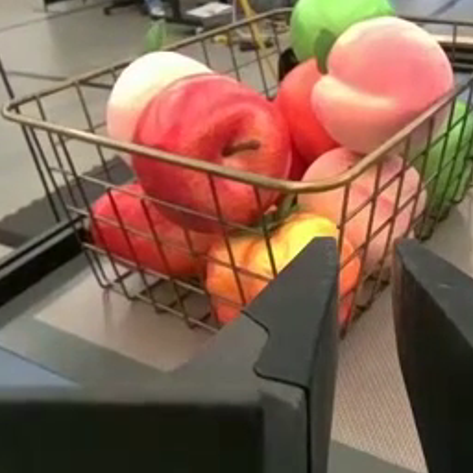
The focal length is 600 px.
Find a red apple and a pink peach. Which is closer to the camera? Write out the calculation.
Red apple: pixel (313, 141), depth ≈ 36.6 cm
Pink peach: pixel (390, 72), depth ≈ 31.1 cm
Depths: 31.1 < 36.6
Closer: pink peach
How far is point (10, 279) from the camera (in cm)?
37.6
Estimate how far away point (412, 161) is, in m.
0.317
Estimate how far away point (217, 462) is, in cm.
3.5
